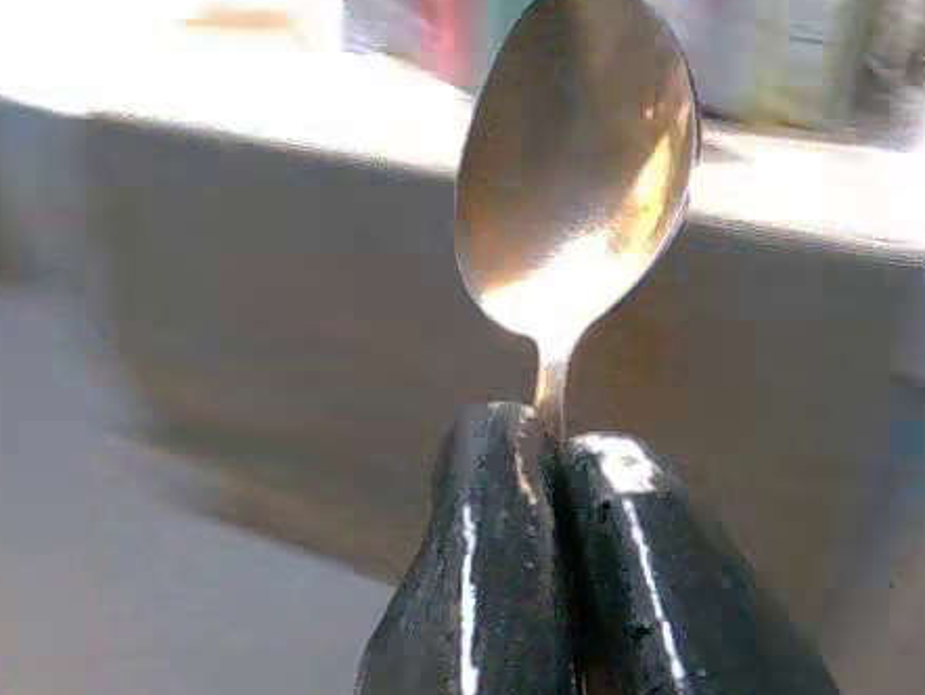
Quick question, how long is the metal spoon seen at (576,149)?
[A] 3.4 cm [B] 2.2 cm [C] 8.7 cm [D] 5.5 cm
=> [D] 5.5 cm
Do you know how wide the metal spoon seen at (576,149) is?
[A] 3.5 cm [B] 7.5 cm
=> [A] 3.5 cm
